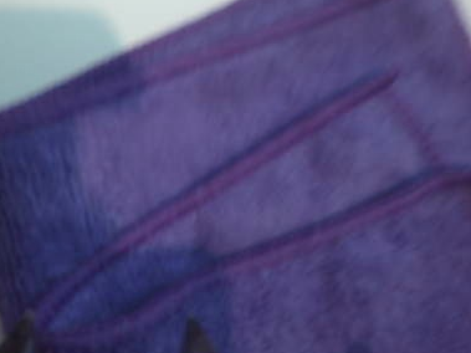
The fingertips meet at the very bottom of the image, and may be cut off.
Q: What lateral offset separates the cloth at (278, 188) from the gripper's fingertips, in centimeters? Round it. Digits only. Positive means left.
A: -4
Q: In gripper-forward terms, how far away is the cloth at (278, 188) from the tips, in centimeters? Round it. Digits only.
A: 6
